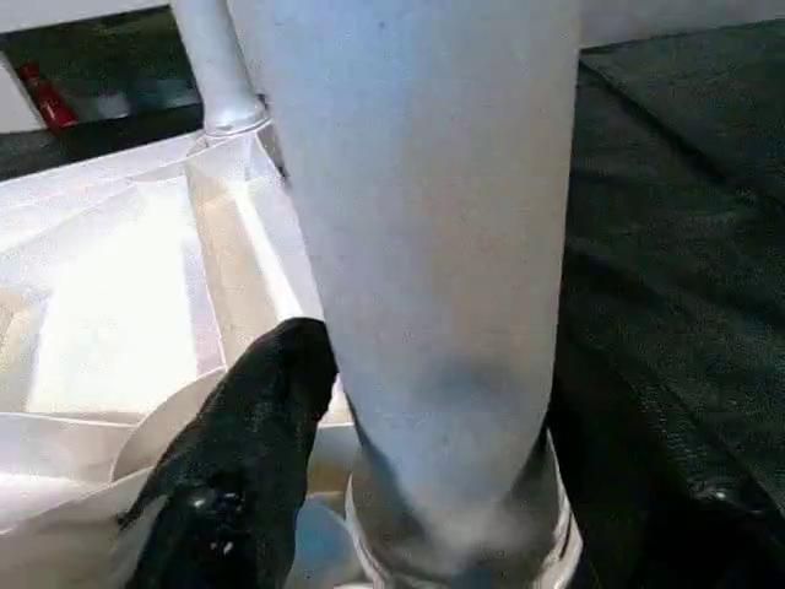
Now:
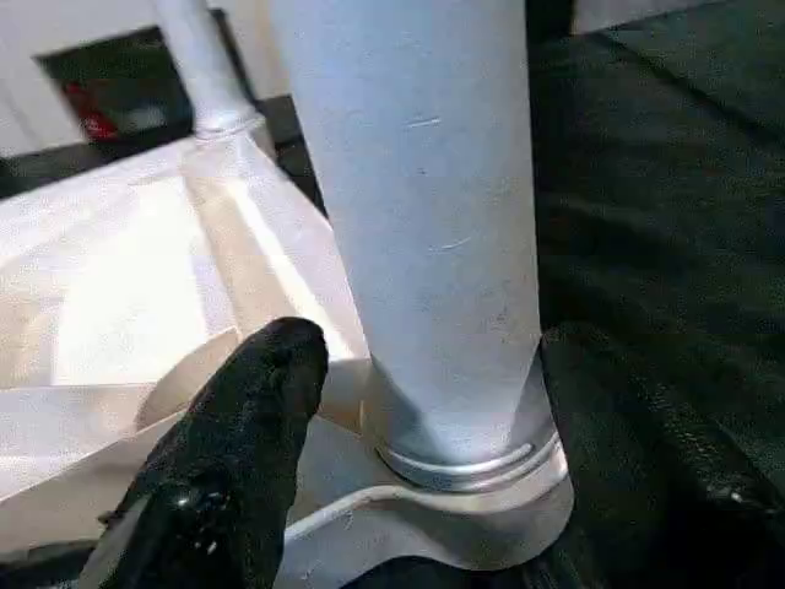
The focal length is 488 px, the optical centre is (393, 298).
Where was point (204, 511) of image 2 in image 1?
on the gripper
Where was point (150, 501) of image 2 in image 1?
on the gripper
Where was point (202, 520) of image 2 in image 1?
on the gripper
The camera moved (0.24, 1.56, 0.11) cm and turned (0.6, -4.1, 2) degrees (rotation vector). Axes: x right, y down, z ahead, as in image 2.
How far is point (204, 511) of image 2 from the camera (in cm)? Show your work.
In image 1: it moves with the camera, so can't triangulate
Depth: about 6.0 cm
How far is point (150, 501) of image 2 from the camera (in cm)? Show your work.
In image 1: it moves with the camera, so can't triangulate
Depth: about 5.9 cm
